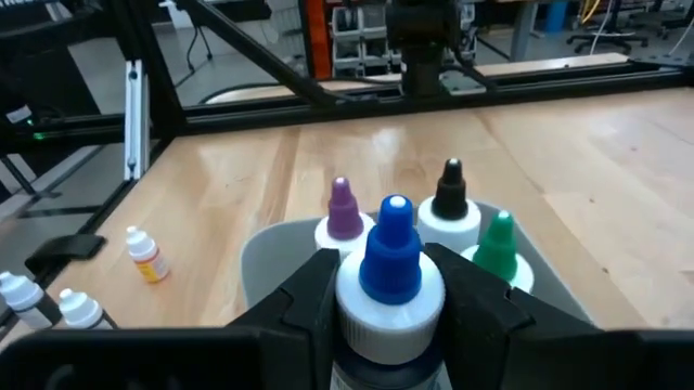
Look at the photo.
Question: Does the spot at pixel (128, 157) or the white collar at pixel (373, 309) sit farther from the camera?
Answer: spot at pixel (128, 157)

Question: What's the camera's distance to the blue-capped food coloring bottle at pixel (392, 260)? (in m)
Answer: 0.077

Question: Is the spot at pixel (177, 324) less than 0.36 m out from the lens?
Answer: yes

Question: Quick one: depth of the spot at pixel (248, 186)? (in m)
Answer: 0.372

